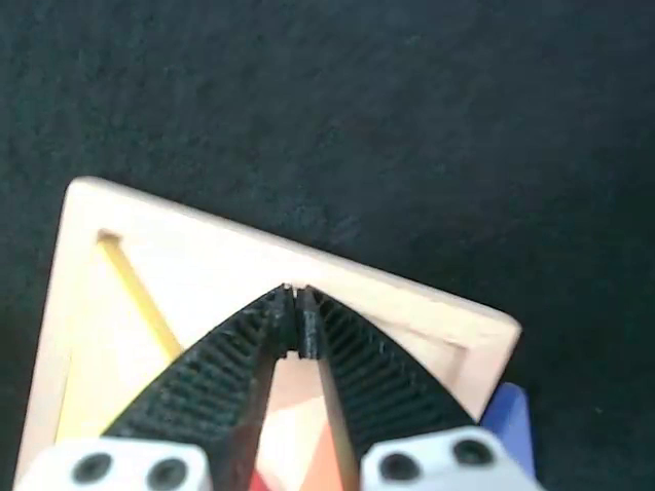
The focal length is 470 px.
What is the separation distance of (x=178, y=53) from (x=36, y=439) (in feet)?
0.399

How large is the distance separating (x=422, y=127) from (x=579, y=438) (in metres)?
0.097

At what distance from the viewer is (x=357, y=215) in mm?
123

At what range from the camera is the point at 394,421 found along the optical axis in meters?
0.087

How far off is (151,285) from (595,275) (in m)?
0.119

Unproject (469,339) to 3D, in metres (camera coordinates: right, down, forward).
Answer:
(0.037, 0.024, 0.122)

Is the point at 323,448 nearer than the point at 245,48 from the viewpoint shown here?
No

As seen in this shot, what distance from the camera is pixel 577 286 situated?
12.3 cm

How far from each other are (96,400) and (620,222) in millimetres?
151

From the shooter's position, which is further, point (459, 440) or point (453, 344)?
point (453, 344)

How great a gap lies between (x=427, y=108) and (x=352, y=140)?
0.065 ft

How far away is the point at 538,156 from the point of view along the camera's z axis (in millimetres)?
116

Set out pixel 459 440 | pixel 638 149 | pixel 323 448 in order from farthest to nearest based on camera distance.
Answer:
pixel 323 448 > pixel 638 149 > pixel 459 440

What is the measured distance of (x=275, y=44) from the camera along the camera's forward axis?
0.377 ft

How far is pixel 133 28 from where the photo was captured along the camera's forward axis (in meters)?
0.117

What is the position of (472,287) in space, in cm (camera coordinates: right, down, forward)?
(3.9, 1.1, 12.5)

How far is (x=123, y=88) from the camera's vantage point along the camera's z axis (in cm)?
12.0

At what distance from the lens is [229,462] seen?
8.3cm

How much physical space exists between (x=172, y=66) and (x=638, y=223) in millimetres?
124

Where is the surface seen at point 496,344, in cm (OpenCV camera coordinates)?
(4.3, 2.6, 12.2)

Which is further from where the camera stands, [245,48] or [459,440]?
[245,48]

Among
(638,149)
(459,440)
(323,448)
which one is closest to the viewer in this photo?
(459,440)

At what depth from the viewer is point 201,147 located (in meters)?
0.122
